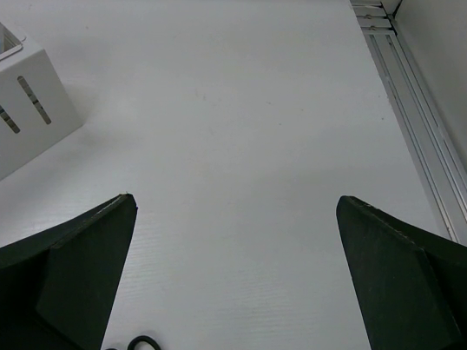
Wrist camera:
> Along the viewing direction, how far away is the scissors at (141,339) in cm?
30.9 cm
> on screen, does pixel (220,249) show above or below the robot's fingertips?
below
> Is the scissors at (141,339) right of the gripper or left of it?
left
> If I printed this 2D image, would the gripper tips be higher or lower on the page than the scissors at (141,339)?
higher
